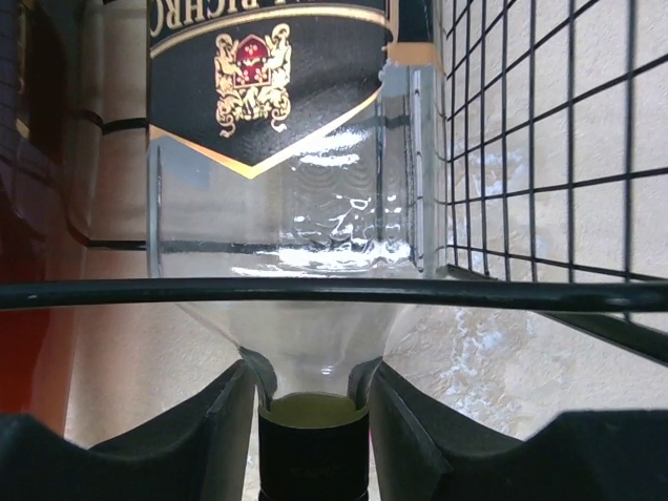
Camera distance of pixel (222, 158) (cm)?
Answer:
around 8.9cm
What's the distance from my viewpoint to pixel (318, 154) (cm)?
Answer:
around 8.5cm
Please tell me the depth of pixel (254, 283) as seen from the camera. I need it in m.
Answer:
around 0.062m
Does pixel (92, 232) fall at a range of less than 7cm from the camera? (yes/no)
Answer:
no
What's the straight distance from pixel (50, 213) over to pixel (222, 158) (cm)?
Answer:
around 5.9cm
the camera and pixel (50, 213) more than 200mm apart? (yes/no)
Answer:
no
